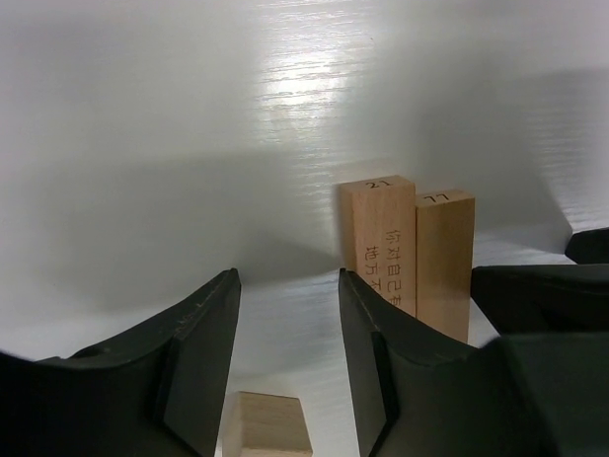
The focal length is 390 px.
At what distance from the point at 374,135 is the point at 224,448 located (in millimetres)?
148

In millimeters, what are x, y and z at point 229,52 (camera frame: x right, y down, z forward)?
(-24, -57, 125)

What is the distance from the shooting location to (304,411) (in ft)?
0.598

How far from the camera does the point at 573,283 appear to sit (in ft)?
0.368

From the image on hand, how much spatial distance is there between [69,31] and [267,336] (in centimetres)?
12.8

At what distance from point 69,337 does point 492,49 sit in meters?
0.192

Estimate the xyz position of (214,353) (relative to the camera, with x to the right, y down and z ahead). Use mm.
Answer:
(-26, 37, 113)

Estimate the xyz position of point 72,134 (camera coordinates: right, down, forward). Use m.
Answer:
(-0.075, -0.030, 0.124)

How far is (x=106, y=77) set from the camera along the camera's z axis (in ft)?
0.395

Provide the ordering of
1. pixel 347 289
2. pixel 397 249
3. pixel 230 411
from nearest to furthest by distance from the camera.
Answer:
1. pixel 347 289
2. pixel 397 249
3. pixel 230 411

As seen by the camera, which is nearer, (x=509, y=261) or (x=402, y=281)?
(x=402, y=281)

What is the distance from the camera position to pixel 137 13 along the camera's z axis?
117 mm

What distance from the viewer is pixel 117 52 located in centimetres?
11.9

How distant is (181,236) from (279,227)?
0.037 meters

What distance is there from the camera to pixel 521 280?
0.435 ft

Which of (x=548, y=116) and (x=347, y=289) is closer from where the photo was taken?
(x=347, y=289)

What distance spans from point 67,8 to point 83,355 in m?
0.102

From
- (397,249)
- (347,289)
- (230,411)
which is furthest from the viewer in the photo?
(230,411)

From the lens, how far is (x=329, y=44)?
0.428ft

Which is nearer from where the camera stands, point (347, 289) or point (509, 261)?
point (347, 289)

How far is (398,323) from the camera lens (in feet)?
0.296

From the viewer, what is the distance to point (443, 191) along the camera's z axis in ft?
0.510

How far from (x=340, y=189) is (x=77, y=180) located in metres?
0.092
